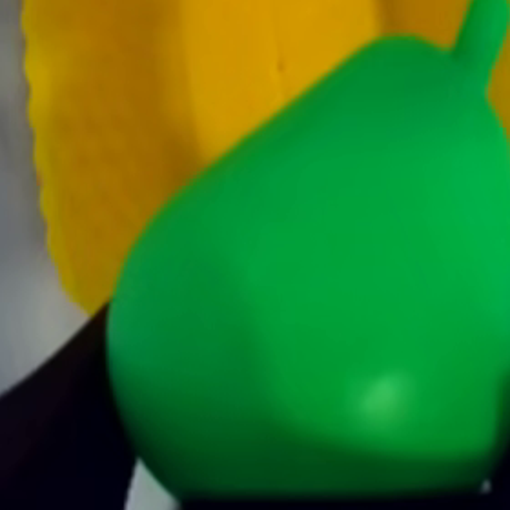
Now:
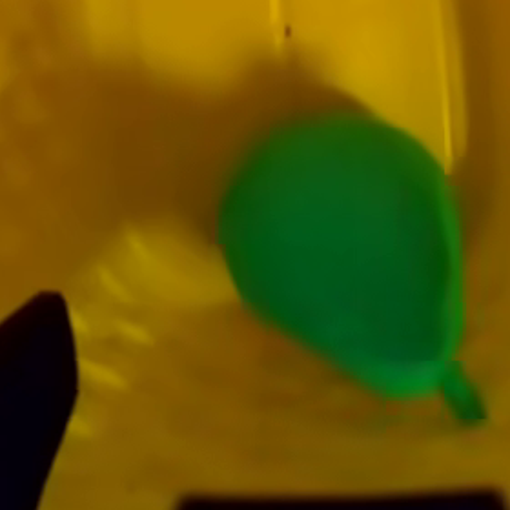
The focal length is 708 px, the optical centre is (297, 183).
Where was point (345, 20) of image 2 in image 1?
[316, 59]
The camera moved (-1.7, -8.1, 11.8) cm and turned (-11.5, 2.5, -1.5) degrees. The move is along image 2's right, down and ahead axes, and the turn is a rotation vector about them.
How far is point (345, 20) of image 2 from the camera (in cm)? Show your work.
In image 1: (316, 59)
Lens distortion: small
Without the rotation = (316, 59) rotated by (11.5, -2.5, 1.5) degrees = (291, -95)
Disparity in y = -95 - 20 = -115 px
Pixels from centre = -95 - 183 = -278 px
Depth = (focal length * move down - pixels from centre * move ahead) / disparity = (708 * (-8.1) - (-278) * 11.8) / (-115) = (-5734.8 - (-3280.4)) / (-115) = -2454.4 / (-115) = 21.3 cm
